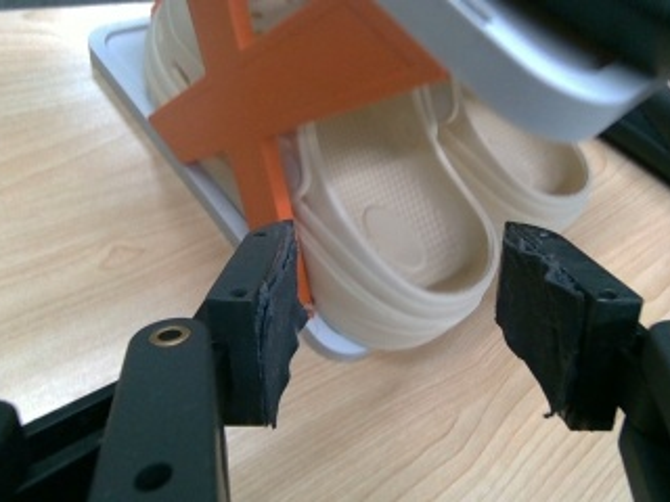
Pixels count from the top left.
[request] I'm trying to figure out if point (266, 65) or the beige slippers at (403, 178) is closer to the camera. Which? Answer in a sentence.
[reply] I'd say point (266, 65).
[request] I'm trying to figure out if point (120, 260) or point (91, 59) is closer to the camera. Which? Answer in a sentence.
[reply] I'd say point (120, 260).
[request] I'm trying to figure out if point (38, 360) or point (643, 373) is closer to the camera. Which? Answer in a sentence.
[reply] I'd say point (643, 373).
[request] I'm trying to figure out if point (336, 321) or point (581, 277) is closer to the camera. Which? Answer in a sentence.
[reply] I'd say point (581, 277).
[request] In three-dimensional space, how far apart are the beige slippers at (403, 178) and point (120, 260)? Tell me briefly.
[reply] 0.148 meters
